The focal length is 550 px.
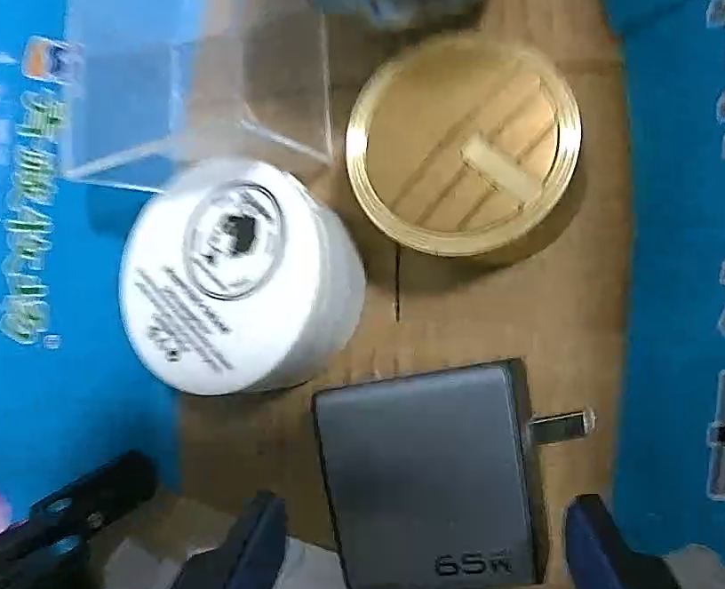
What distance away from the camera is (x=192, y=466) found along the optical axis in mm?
212

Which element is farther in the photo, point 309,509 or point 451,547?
point 309,509

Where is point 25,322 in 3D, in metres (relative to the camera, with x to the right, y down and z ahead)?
(-0.117, 0.006, 0.164)

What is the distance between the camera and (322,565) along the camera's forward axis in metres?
0.175

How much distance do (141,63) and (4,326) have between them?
0.096 meters

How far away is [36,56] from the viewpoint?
16.1 centimetres

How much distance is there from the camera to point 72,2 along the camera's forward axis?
143 mm

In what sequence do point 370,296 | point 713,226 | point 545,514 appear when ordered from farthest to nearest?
point 370,296 > point 545,514 > point 713,226

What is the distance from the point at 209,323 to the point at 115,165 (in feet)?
0.184

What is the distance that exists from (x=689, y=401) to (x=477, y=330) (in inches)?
2.67

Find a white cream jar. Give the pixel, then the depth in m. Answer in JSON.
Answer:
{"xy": [237, 292], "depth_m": 0.151}

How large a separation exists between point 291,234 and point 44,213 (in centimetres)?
9.8

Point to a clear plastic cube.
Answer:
(188, 88)

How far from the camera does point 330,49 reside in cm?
19.2

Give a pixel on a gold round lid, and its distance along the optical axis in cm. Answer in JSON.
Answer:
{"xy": [464, 150], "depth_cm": 14.5}

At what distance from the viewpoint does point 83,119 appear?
14.8cm

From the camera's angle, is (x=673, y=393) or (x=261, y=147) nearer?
(x=673, y=393)

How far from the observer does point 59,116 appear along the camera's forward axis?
171 mm

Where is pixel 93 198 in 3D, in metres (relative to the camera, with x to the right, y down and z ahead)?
(-0.101, -0.038, 0.186)

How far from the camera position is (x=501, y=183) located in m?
0.141
